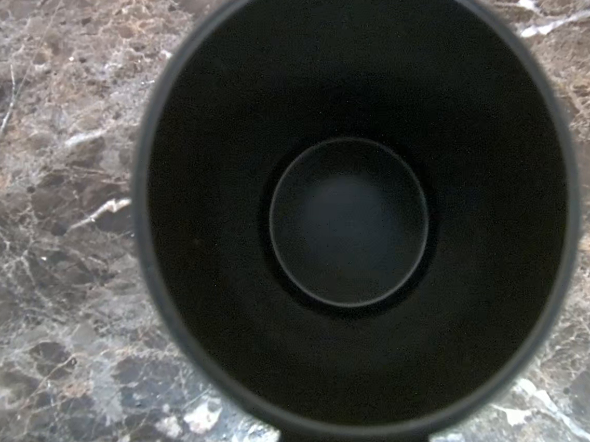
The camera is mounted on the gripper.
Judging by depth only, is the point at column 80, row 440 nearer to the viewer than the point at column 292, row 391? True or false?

False.

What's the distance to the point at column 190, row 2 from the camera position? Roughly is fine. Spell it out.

Seventeen centimetres.

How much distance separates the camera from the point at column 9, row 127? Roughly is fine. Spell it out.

Eighteen centimetres.

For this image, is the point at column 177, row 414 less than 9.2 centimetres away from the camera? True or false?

False.

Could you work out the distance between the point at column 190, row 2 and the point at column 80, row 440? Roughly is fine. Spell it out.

Nineteen centimetres.

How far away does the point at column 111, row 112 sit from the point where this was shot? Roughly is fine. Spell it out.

Seventeen centimetres.

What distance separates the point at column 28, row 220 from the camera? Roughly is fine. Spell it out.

Eighteen centimetres.

